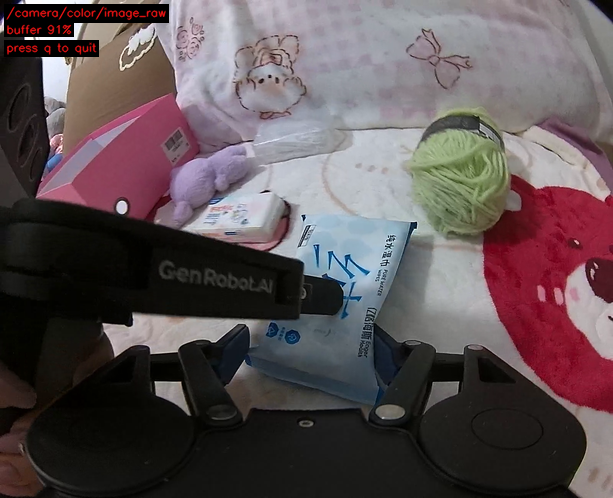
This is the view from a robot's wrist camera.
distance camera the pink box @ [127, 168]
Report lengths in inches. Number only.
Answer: 10.6
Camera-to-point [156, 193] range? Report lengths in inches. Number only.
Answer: 12.4
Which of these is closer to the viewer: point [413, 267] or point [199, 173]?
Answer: point [413, 267]
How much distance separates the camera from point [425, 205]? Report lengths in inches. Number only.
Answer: 7.0
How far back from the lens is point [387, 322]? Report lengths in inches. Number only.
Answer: 6.4
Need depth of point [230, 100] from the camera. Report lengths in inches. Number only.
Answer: 12.9
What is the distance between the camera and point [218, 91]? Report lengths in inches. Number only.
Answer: 12.7
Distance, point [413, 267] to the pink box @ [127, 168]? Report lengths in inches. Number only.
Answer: 12.3
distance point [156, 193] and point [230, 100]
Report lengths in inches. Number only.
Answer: 6.2
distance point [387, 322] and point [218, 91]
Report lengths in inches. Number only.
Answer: 14.1
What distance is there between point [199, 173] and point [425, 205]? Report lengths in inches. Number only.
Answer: 9.4
